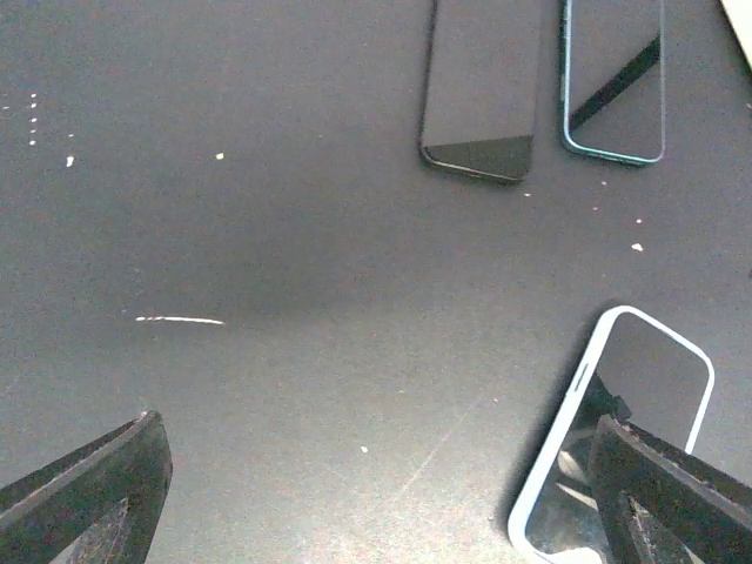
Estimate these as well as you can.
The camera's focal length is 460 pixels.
After a horizontal flip of this photo, the black phone located at x=478, y=112 would be on which side of the gripper: right or left? -> Left.
If the blue-edged phone located at x=612, y=38 and the black phone located at x=478, y=112 were accidentally swapped, on which side of the blue-edged phone located at x=612, y=38 would the black phone located at x=478, y=112 then be, right or left? -> Right.
Turning the photo upside down by flipping it top to bottom, on which side would the blue-edged phone located at x=612, y=38 appear, left or right? -> Right.
